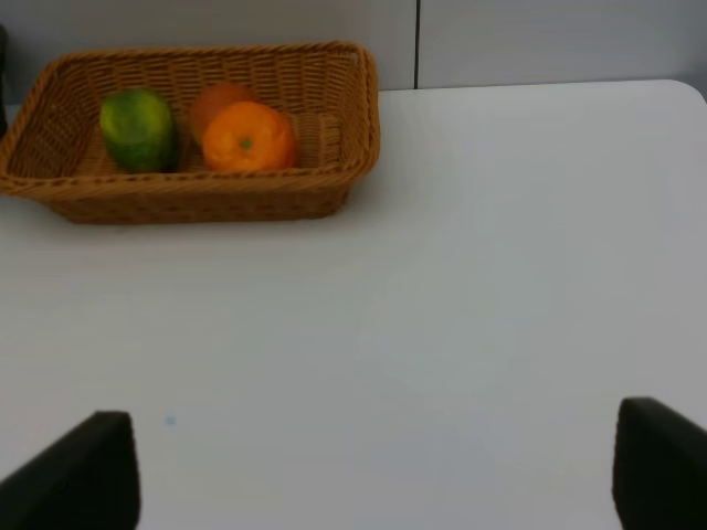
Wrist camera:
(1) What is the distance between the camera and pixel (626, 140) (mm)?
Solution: Around 609 mm.
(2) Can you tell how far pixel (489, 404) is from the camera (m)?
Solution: Around 0.424 m.
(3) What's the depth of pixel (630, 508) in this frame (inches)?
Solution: Around 4.5 in.
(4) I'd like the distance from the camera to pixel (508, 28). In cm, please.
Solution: Around 64.0 cm.
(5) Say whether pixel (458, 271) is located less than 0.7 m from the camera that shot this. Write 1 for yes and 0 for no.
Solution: 1
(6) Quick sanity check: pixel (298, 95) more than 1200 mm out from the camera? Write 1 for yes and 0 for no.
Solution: 0
